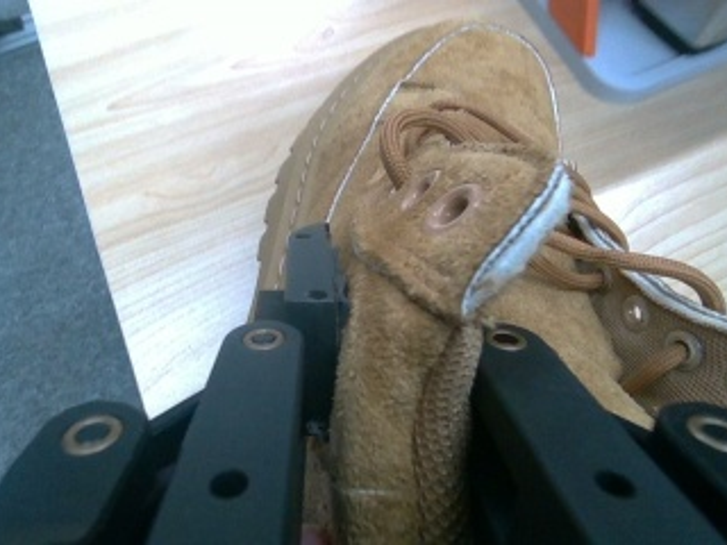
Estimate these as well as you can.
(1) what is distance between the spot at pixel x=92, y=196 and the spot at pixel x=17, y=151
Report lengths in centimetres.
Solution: 89.4 centimetres
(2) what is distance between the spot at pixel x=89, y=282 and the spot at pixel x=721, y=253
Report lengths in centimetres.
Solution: 91.2 centimetres
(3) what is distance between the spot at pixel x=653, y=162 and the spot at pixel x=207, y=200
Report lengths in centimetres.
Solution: 24.3 centimetres
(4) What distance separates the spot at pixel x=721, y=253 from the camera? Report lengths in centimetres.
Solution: 26.7 centimetres
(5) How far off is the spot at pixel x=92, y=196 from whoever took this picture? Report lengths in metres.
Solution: 0.255 metres
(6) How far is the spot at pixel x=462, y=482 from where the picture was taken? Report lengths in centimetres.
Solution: 7.5 centimetres
